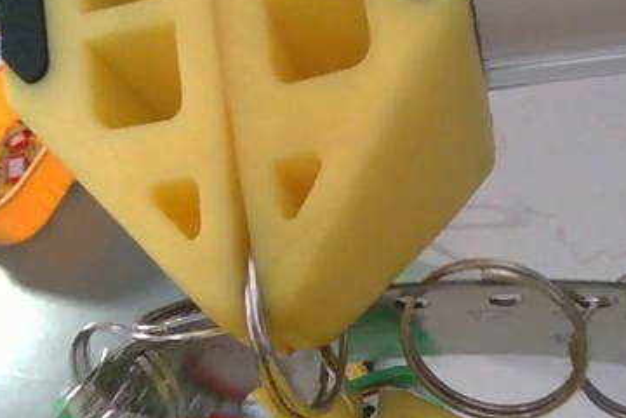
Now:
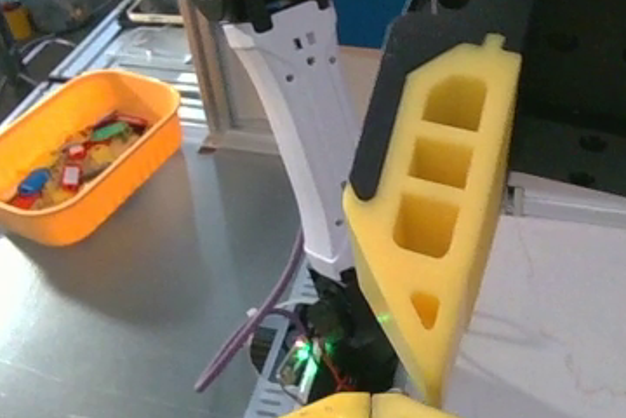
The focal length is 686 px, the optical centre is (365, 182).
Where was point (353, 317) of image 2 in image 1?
hidden
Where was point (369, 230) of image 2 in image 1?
moved
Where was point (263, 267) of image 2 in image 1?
hidden
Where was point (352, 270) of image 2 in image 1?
hidden
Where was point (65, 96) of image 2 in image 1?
out of view
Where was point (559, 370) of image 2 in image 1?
[551, 245]
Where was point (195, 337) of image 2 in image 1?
[168, 301]
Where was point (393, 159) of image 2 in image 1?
moved
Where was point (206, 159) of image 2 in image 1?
hidden
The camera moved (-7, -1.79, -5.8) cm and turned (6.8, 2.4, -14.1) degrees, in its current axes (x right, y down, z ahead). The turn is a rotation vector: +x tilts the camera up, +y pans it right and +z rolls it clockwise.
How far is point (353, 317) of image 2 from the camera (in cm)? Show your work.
Same point in image 1: hidden, so can't triangulate
Depth ~ 51.2 cm
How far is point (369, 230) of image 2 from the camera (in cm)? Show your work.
Same point in image 1: it moved, so can't triangulate
Depth ~ 12.2 cm
